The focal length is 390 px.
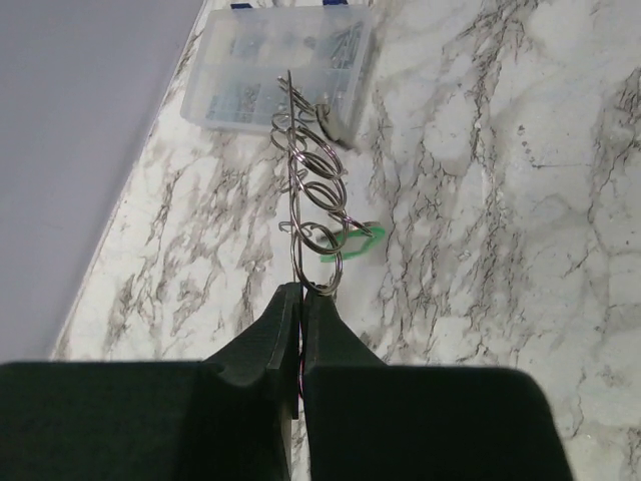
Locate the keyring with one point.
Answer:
(295,214)

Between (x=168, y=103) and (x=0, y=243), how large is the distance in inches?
10.08

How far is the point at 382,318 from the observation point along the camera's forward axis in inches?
14.56

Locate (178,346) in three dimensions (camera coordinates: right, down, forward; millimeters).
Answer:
(-168, 117, 452)

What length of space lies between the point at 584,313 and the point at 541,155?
137 mm

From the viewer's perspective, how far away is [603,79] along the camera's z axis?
0.330 m

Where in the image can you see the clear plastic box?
(271, 70)

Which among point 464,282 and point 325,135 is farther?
point 325,135

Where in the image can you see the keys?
(358,242)

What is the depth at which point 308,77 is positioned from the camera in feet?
1.388

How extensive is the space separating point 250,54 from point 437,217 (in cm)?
29.1

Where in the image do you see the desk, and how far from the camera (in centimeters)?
[481,200], 35.2 centimeters

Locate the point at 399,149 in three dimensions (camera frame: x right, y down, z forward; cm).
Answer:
(7.4, -9.5, 38.8)

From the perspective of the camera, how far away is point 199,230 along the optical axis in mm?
466

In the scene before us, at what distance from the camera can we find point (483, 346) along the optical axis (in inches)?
13.15

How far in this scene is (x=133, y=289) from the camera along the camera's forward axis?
492mm

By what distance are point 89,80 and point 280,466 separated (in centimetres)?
50.8

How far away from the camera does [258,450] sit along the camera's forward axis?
2.50 inches

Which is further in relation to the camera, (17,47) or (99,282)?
(99,282)

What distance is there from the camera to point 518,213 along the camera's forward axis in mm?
339

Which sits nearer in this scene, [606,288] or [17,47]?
[606,288]
